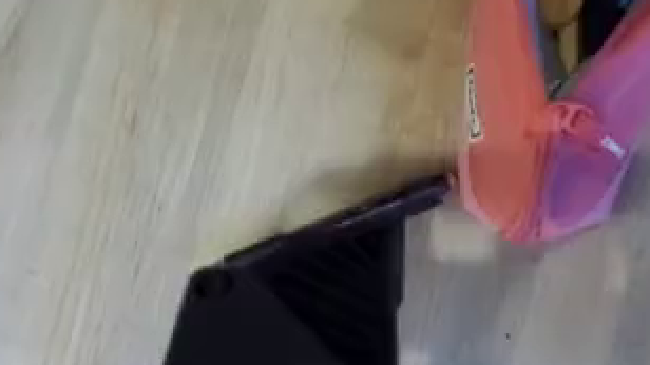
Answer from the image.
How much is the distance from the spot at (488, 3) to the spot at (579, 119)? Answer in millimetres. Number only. 63
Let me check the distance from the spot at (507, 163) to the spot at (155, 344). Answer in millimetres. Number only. 222
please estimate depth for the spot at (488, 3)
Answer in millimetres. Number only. 324
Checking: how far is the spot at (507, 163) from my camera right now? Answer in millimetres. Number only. 335
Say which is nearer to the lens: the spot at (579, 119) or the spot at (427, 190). spot at (579, 119)
